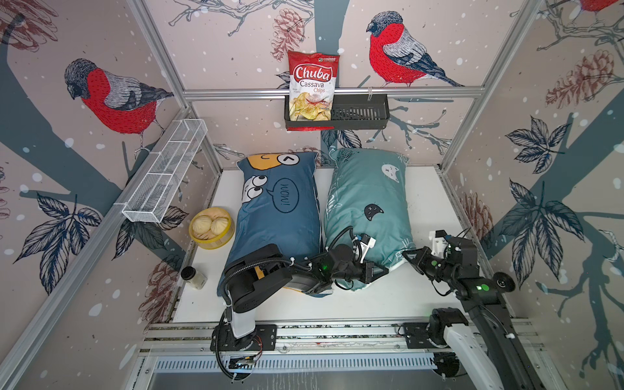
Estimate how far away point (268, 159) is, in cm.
107.0
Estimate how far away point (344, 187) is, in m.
0.965
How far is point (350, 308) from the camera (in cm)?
80.6
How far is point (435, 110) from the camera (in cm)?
103.5
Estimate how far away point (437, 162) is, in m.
1.276
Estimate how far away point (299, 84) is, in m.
0.857
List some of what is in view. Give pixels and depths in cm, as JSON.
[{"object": "blue cartoon pillow", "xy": [277, 205], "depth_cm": 90.1}, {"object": "yellow bowl", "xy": [212, 227], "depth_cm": 94.5}, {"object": "small black-capped jar", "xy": [194, 279], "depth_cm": 78.8}, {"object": "aluminium frame", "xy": [100, 235], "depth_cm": 57.9}, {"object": "white wire mesh basket", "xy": [150, 201], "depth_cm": 71.0}, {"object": "red Chuba chips bag", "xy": [313, 76], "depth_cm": 84.5}]
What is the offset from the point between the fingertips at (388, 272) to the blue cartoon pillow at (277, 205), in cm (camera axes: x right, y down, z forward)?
-38.3, -20.6, 13.3
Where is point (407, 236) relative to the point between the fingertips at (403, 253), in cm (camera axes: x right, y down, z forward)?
4.1, -4.0, 7.0
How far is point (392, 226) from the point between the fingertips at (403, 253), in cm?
10.1
